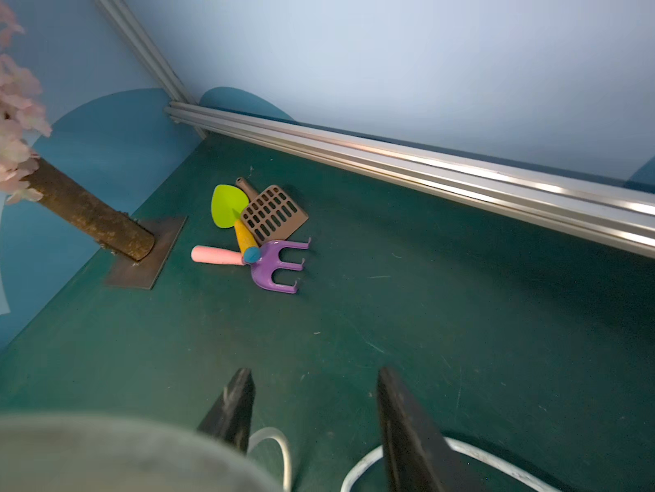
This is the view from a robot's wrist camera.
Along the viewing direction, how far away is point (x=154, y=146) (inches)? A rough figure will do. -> 25 in or so.
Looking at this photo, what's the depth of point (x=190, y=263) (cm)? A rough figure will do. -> Somewhere near 47 cm.
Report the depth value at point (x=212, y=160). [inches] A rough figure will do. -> The depth is 25 in.
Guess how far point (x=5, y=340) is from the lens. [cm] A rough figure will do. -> About 53 cm.
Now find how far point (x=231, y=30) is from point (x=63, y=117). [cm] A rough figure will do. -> Roughly 39 cm in a straight line.
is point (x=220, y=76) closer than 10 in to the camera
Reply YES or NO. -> NO
